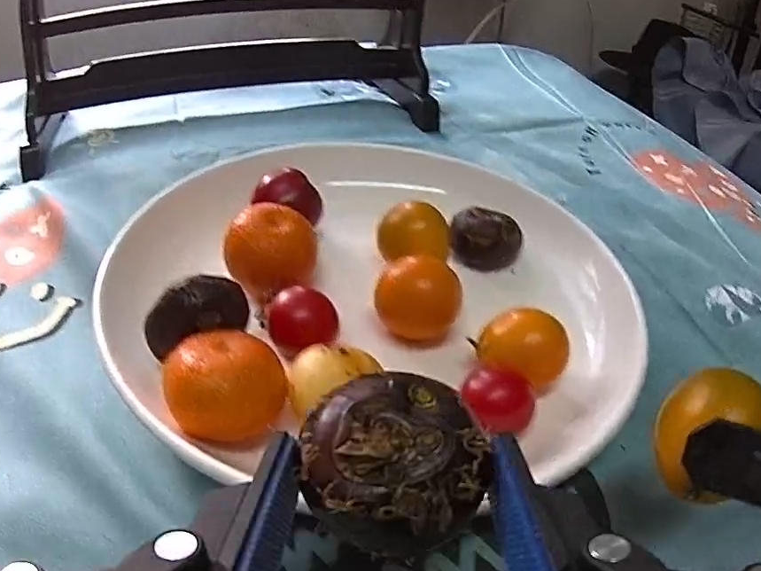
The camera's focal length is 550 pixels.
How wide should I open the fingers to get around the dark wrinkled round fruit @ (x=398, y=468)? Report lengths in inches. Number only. 1.6
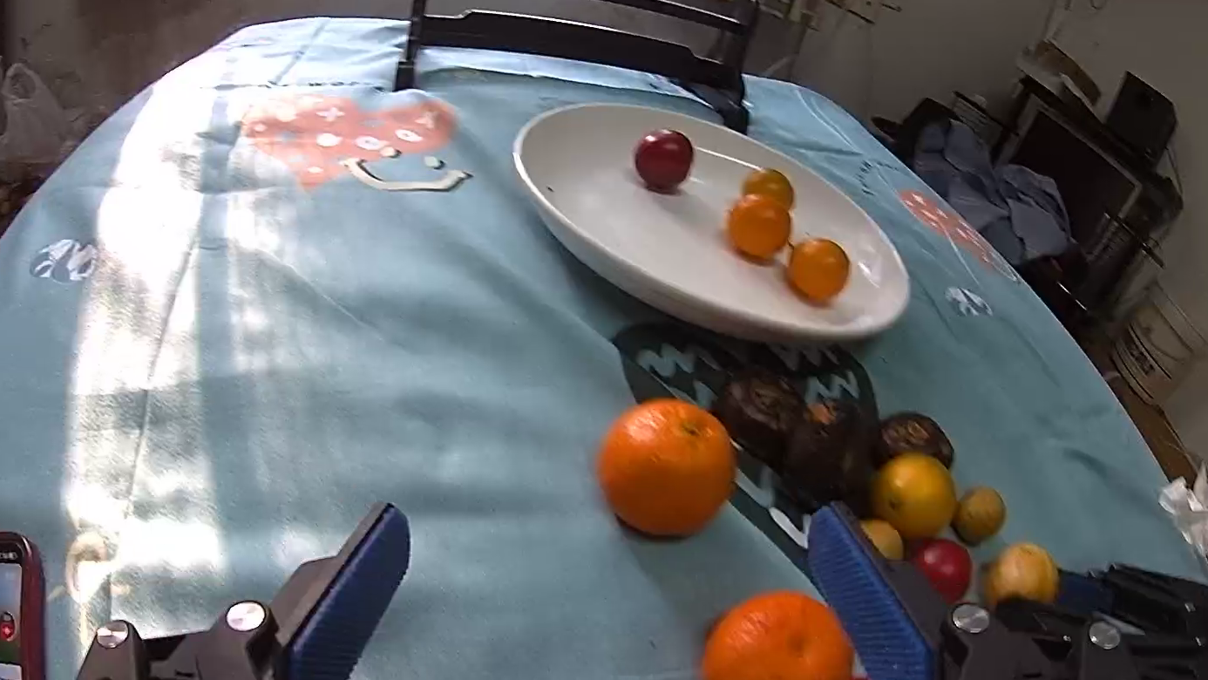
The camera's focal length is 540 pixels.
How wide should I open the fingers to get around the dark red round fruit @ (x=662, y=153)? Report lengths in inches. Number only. 1.5
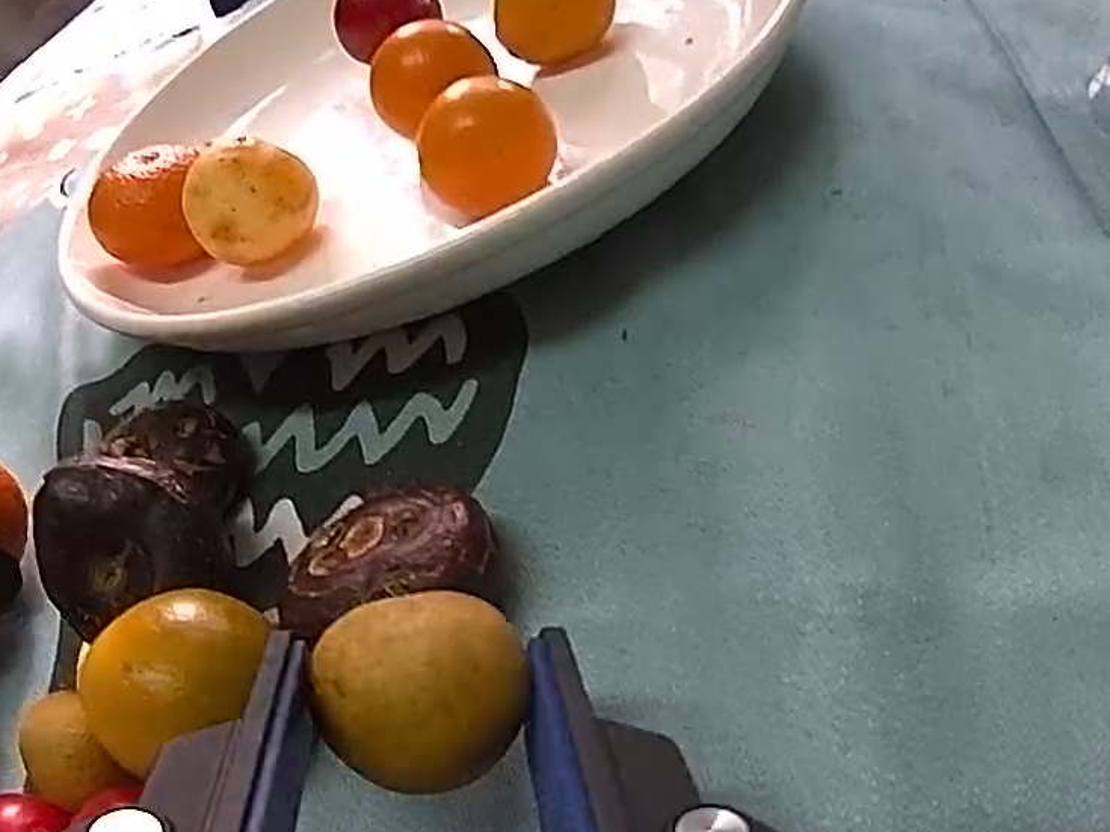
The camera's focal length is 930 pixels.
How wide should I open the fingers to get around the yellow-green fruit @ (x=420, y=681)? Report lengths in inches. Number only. 1.0
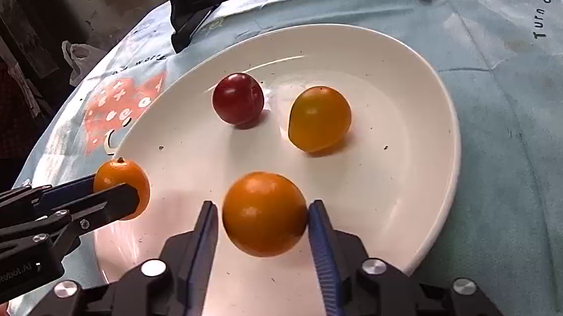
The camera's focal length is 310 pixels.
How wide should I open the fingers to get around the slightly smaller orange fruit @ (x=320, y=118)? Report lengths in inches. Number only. 1.5
